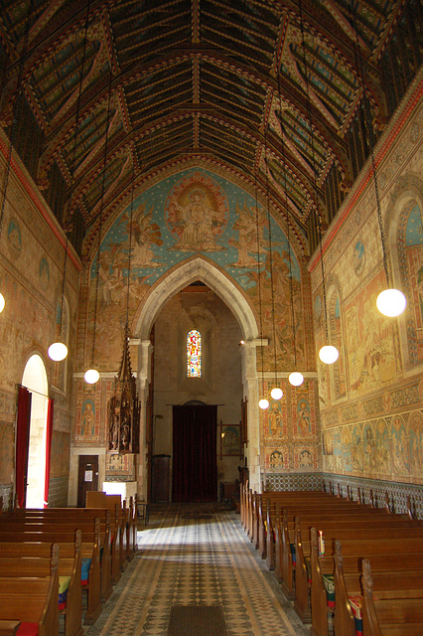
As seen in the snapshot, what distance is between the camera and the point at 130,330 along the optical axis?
17141 millimetres

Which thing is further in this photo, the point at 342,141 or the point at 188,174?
the point at 188,174

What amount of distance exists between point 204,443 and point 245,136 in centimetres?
1466

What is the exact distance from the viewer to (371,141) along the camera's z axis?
35.1ft

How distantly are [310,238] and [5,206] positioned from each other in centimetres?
1013

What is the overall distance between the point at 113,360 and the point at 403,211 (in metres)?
10.4

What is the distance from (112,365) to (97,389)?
90 cm

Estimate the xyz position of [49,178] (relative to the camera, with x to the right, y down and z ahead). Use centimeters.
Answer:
(-437, -375, 1384)

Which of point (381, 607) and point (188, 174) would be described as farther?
point (188, 174)

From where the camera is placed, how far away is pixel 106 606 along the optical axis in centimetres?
682

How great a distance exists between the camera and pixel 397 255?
10.1 m

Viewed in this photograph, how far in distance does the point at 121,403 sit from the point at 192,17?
32.9 ft

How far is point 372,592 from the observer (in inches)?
157

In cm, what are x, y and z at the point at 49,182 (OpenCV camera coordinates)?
(-420, -350, 1329)

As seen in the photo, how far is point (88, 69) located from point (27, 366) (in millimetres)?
7444

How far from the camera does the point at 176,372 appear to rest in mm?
25438

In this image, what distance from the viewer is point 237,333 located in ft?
85.7

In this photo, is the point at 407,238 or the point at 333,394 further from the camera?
the point at 333,394

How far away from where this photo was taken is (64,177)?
1489cm

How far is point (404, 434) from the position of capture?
9594mm

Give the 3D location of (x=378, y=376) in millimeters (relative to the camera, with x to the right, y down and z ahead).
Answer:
(3564, 1237, 10953)

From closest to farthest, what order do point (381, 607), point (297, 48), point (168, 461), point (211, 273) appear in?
point (381, 607) < point (297, 48) < point (211, 273) < point (168, 461)

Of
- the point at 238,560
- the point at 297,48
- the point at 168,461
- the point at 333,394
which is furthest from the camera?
the point at 168,461
